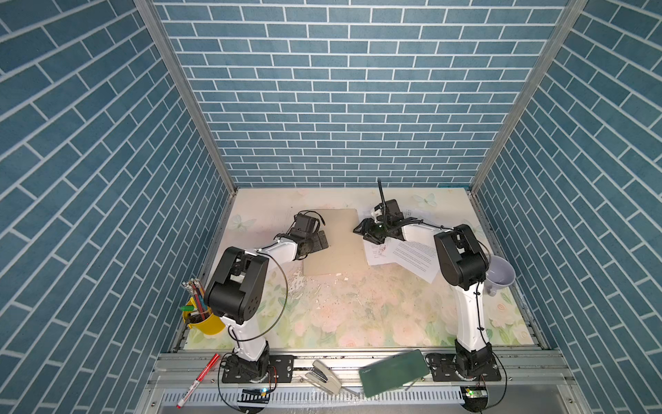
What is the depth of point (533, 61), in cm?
85.1
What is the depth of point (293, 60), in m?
0.838
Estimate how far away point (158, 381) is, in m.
0.732
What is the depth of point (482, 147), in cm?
110.0
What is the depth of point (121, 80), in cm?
65.1
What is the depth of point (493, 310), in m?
0.875
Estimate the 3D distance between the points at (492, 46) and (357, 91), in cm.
44.5
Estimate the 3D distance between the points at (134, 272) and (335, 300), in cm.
59.3
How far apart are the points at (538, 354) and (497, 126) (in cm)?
82.9
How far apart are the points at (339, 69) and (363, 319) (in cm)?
84.2
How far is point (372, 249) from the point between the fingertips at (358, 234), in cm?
8.4
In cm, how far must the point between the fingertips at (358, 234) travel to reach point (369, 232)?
10.7
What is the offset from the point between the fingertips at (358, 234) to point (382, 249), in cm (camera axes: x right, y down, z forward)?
9.3, 6.0, -2.2
